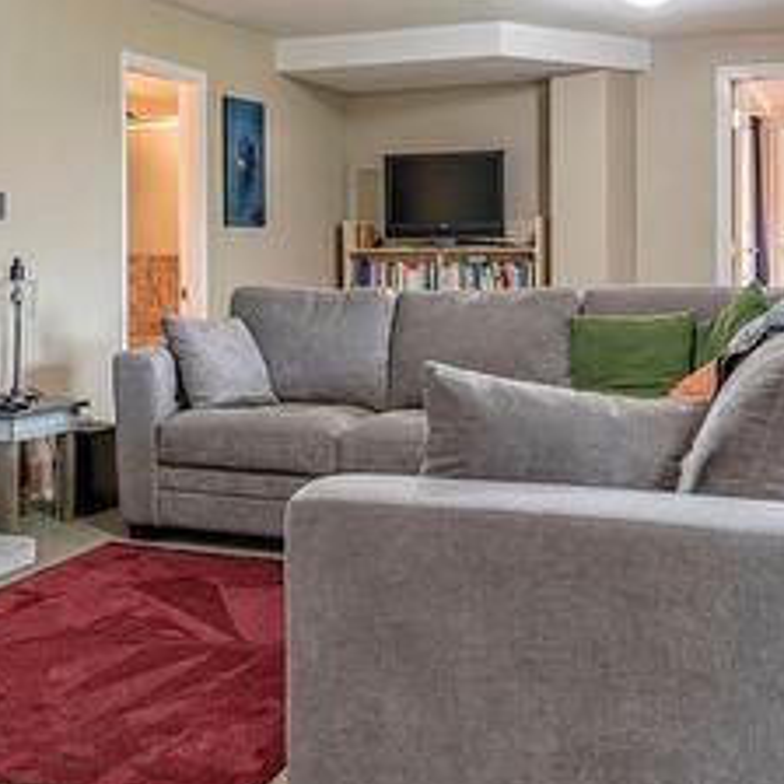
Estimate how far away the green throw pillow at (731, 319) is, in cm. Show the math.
Edges: (764, 285), (695, 359)
Physical span ≈ 31.0 cm
Span in the image = sqrt((764 - 695)^2 + (359 - 285)^2) = 101 px
Focal length ≈ 1300 px
Distance from the camera = focal length * physical span / span in the image = 1300 * 31.0 / 101 = 399.0 cm
